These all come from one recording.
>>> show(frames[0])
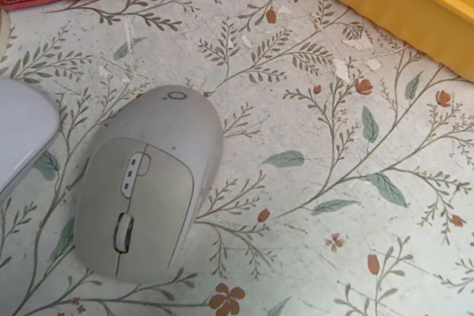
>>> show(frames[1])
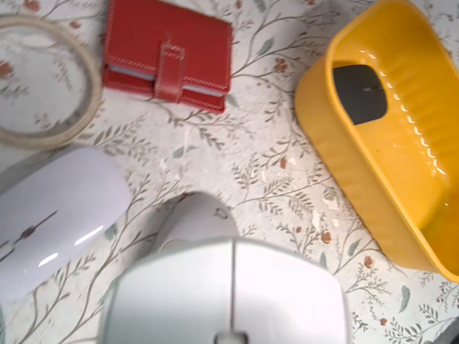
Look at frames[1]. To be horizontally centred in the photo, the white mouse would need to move right.
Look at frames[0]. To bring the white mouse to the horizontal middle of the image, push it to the right.
